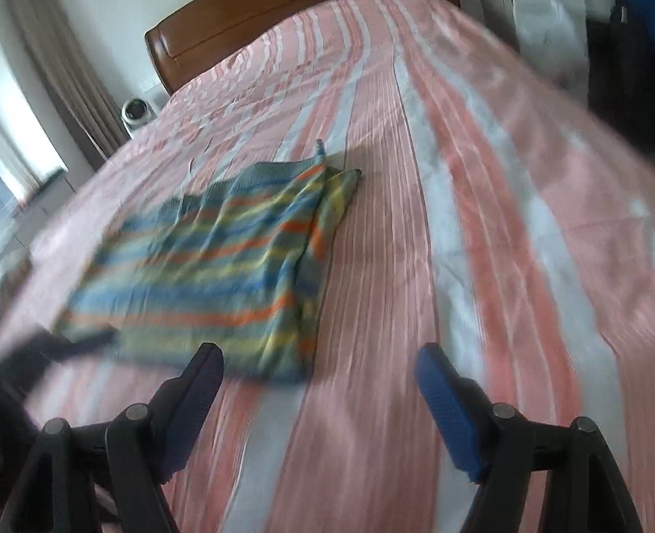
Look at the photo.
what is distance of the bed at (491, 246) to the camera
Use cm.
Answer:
20.8 centimeters.
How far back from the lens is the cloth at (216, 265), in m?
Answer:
0.291 meters.
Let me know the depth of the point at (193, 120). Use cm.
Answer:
86.1 centimeters.
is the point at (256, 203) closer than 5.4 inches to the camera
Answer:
Nope.
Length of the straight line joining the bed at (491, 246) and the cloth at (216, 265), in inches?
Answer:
9.5 inches.
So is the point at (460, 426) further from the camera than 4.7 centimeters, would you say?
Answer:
Yep.
